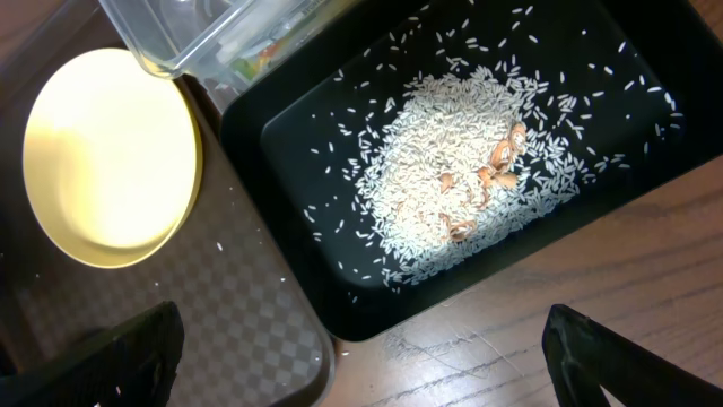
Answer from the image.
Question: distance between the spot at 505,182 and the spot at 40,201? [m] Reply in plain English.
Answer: The direct distance between the spot at 505,182 and the spot at 40,201 works out to 0.399 m.

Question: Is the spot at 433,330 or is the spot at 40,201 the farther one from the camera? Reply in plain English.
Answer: When the spot at 433,330 and the spot at 40,201 are compared by camera distance, the farther is the spot at 40,201.

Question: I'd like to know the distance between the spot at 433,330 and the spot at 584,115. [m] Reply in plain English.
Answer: distance from the spot at 433,330 to the spot at 584,115 is roughly 0.176 m

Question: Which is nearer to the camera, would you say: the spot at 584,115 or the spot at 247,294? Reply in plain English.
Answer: For the spot at 584,115 versus the spot at 247,294, closer to the camera is the spot at 584,115.

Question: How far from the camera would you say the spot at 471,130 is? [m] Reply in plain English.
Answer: The camera depth at the spot at 471,130 is 0.249 m.

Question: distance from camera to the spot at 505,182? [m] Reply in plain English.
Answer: The spot at 505,182 lies at roughly 0.245 m from the camera.

